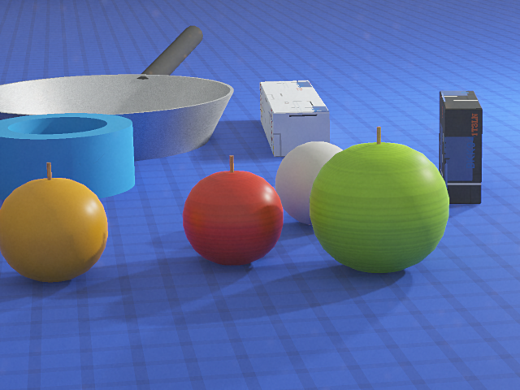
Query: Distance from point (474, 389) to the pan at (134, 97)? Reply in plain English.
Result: It's about 0.765 metres.
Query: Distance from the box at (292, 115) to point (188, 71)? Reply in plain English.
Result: It's about 0.560 metres.
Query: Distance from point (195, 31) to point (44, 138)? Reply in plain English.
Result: It's about 0.504 metres.
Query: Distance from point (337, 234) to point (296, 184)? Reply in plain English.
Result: It's about 0.119 metres.
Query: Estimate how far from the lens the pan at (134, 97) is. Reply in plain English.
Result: It's 1.336 metres away.
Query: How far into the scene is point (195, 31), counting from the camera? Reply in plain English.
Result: 1.478 metres from the camera.
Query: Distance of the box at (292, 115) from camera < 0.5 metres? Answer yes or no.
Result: no
